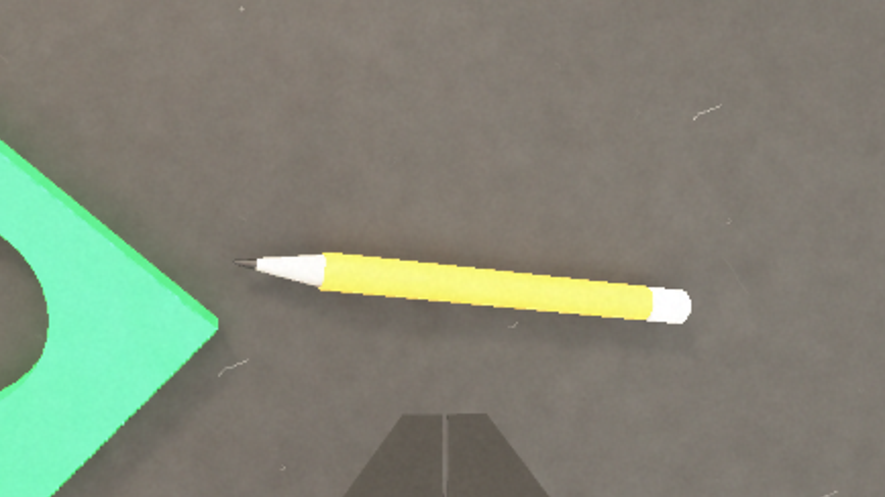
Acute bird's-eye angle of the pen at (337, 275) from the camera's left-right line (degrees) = 10°
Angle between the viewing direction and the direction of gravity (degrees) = 21°
